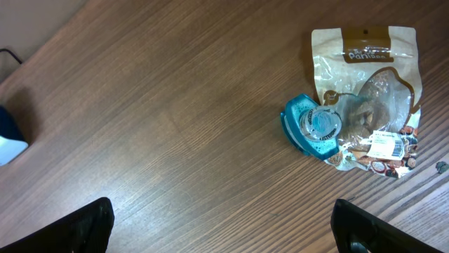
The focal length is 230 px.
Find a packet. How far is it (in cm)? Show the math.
Location: (368, 84)
Edges: (364, 28), (373, 172)
Size in the image = √((373 - 364)² + (172 - 28)²) = 144 px
True size ≈ 21.6 cm
Distance from the camera = focal length · true size / size in the image = 230 · 21.6 / 144 = 34.5 cm
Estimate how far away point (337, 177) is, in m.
0.36
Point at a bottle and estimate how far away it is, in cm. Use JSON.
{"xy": [311, 120], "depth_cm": 20.4}
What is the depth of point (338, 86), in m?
0.35
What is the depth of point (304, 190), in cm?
36.3
